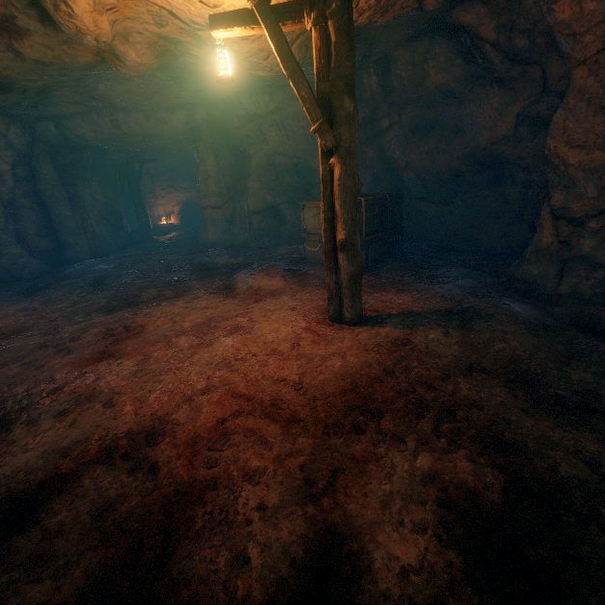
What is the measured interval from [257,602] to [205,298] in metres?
5.41

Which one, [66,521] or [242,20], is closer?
[66,521]

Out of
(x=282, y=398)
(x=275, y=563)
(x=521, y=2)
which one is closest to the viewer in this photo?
(x=275, y=563)

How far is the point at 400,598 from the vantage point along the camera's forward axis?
1.68 meters

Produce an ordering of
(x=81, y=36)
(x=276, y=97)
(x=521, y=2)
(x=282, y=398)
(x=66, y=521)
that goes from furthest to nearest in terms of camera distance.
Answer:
(x=276, y=97), (x=521, y=2), (x=81, y=36), (x=282, y=398), (x=66, y=521)

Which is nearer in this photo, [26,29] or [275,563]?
[275,563]

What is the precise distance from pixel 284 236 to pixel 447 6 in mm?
7890

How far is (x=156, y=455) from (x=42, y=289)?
9.05 metres

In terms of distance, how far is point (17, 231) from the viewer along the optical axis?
11534 mm

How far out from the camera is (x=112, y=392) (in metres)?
3.68

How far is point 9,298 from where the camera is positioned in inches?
333

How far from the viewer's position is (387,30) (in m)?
6.74

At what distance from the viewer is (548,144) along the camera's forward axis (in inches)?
207

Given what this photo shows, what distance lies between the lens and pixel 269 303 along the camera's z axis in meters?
5.97

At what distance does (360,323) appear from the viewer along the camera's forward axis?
195 inches

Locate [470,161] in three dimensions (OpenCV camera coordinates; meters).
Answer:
(4.41, -3.71, 8.10)

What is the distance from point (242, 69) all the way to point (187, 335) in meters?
5.85

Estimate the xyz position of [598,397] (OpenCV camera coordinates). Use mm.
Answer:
(2873, 917, 3004)

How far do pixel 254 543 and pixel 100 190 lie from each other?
54.0 feet

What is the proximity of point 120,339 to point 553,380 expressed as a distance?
5.92m

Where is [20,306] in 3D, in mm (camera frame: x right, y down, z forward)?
(-6642, 101, 7202)

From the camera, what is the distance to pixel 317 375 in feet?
12.1

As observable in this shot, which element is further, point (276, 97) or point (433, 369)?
point (276, 97)
